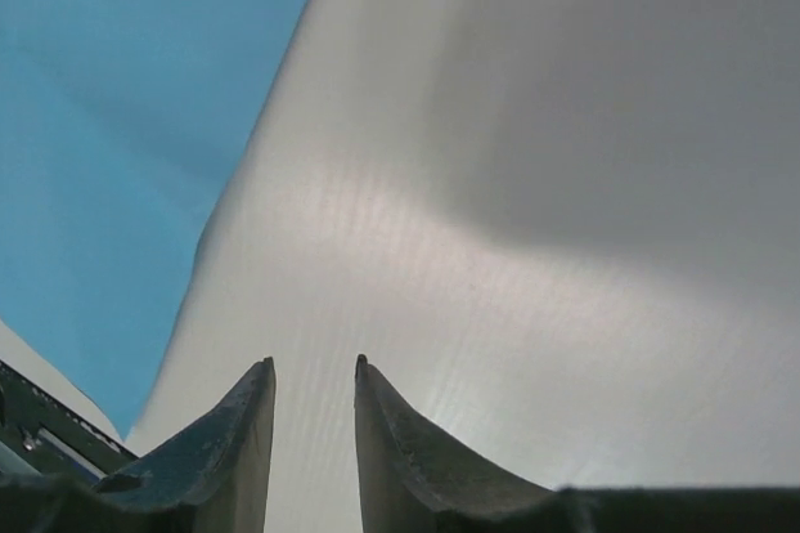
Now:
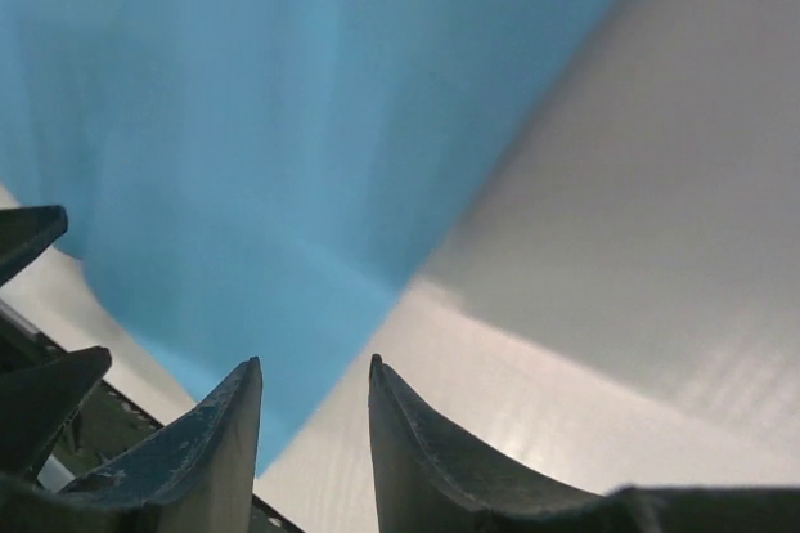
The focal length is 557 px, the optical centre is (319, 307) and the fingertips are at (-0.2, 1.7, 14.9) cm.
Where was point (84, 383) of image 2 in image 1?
[2, 373]
